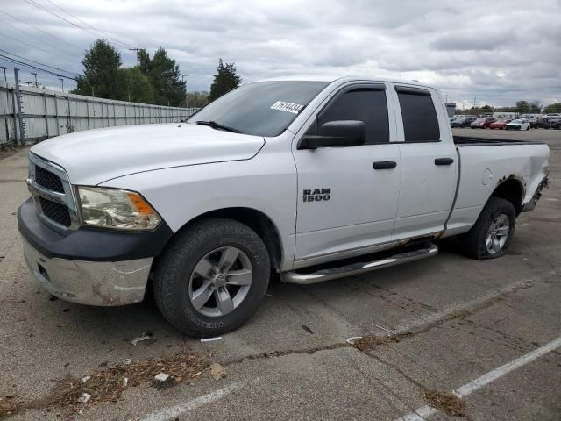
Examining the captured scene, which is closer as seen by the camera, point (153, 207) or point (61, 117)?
point (153, 207)

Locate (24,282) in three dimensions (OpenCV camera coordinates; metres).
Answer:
(-2.24, 0.63, 4.09)

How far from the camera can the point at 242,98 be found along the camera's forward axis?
14.3ft

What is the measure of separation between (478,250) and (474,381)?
2.77 meters

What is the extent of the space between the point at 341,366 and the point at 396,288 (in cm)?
165

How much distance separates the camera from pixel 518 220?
26.5ft

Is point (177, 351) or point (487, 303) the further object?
point (487, 303)

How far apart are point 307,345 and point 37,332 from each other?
189 centimetres

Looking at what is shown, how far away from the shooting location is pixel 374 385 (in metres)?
2.88

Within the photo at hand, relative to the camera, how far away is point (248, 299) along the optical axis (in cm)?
343

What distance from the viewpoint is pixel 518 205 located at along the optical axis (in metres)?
5.79

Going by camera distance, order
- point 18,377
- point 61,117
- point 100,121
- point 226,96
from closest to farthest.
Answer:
1. point 18,377
2. point 226,96
3. point 61,117
4. point 100,121

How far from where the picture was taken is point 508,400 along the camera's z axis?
2.83m

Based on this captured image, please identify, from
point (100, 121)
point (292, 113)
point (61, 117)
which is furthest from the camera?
point (100, 121)

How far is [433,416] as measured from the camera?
264 cm

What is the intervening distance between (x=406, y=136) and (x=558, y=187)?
9800 mm

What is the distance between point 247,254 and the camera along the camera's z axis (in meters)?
3.32

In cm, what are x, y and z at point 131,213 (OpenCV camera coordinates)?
(-89, 2, 280)

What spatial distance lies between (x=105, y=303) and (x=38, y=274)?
0.60 meters

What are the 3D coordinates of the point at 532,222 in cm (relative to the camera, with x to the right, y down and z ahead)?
(429, 20, 796)

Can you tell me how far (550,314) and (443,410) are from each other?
2082 millimetres

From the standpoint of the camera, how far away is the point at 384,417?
2.59m

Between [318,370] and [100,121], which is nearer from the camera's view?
[318,370]
